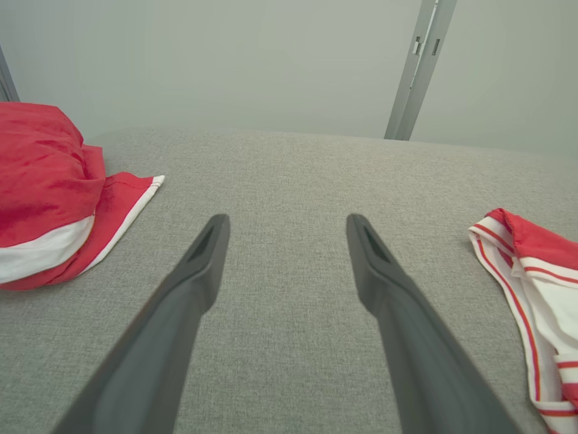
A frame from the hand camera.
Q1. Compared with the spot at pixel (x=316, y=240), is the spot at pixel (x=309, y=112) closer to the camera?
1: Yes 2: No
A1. 2: No

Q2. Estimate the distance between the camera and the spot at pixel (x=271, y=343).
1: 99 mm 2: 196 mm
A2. 2: 196 mm

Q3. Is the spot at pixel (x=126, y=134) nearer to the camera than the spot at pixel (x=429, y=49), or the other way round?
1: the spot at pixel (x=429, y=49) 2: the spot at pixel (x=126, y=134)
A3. 2: the spot at pixel (x=126, y=134)

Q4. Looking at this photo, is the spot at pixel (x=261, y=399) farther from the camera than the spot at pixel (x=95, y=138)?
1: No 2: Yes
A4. 1: No

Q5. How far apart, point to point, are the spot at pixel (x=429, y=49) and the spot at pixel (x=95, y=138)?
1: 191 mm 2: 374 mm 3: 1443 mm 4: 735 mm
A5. 4: 735 mm

